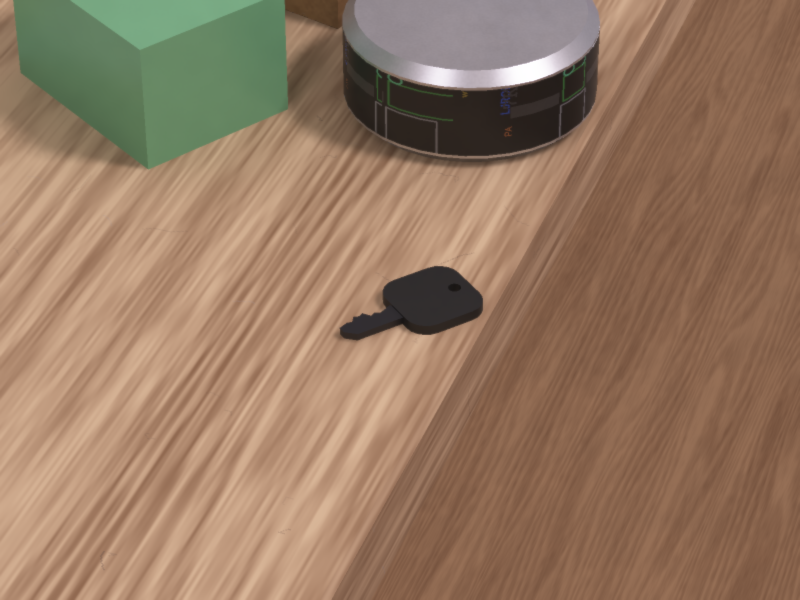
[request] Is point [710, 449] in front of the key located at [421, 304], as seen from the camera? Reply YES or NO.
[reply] NO
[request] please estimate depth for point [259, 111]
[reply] Looks like 89.4 centimeters.
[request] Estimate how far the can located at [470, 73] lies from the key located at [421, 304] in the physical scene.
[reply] About 8.8 centimeters, straight-line.
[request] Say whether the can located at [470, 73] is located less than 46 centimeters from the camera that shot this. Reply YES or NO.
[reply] NO
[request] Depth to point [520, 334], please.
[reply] It's about 226.7 centimeters away.
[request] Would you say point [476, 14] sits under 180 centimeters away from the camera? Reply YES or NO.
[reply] YES
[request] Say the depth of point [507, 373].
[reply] Depth: 222.5 centimeters.
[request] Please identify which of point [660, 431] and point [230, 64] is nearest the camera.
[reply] Should be point [230, 64].
